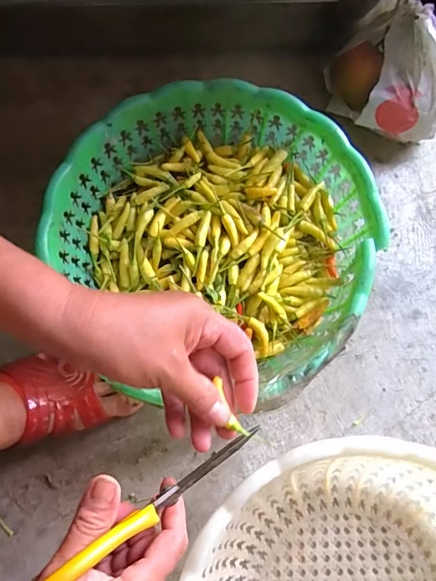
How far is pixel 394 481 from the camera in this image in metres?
0.468

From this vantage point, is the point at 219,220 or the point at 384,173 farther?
the point at 384,173

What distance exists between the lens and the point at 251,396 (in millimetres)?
309

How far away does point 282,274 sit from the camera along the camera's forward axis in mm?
496

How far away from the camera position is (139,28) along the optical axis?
614mm

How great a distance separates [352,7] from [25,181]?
46.8 cm

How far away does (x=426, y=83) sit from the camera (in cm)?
52.2

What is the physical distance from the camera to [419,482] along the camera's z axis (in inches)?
17.67

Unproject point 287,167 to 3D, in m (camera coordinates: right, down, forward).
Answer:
(0.080, -0.140, 0.521)

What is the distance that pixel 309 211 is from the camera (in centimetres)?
50.7

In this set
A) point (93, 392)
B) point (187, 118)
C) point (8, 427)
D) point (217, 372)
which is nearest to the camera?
point (217, 372)

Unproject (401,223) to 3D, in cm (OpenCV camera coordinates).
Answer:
(23.2, -8.4, 57.2)

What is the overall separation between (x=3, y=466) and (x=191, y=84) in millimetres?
466

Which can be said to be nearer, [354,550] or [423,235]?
[354,550]

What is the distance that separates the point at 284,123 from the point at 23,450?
46.7 cm

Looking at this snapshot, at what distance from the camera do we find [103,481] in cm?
26.1

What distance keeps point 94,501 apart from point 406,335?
41.0 centimetres

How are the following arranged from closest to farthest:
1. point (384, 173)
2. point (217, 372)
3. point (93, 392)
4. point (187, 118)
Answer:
point (217, 372) → point (93, 392) → point (187, 118) → point (384, 173)

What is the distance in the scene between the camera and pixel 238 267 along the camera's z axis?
1.609ft

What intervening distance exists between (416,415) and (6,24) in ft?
2.285

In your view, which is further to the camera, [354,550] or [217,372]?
[354,550]

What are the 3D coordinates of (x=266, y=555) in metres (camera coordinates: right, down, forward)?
(0.051, 0.282, 0.473)

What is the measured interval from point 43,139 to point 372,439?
1.779 ft
